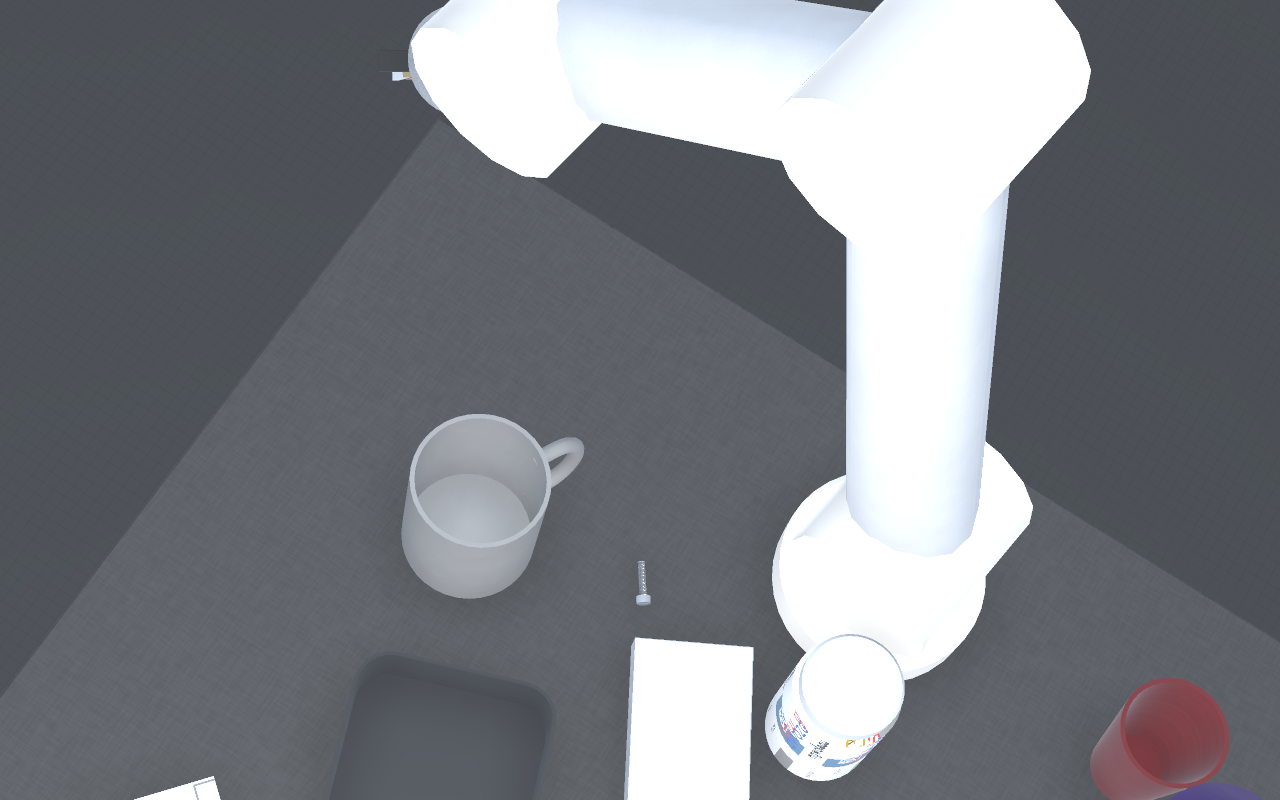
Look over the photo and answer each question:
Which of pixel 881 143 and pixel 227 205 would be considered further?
pixel 227 205

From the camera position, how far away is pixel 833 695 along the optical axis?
1.55 meters

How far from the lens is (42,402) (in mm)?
2519

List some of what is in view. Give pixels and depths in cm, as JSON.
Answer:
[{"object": "jar", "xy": [835, 707], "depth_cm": 154.7}, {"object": "bolt", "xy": [642, 586], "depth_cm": 167.5}]

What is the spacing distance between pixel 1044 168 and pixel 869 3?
0.881 ft

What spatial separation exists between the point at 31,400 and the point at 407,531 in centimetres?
100.2

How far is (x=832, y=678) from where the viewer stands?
1.55 meters

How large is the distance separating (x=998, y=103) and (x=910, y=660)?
55.9 centimetres

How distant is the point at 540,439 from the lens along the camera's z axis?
5.613 feet

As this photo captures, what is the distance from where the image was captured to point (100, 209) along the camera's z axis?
260.3 centimetres

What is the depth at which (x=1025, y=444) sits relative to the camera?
8.684ft

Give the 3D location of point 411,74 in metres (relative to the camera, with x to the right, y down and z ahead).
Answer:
(-0.136, -0.194, 1.515)

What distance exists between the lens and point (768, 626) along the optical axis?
1684 millimetres

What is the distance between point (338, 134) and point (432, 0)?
0.634 feet

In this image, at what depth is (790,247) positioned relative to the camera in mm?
2693

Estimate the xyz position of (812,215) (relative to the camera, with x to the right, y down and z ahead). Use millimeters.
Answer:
(184, -197, 2711)

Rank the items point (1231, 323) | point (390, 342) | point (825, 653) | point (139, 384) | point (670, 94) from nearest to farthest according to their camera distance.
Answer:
point (670, 94) → point (825, 653) → point (390, 342) → point (139, 384) → point (1231, 323)

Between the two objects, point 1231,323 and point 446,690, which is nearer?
point 446,690
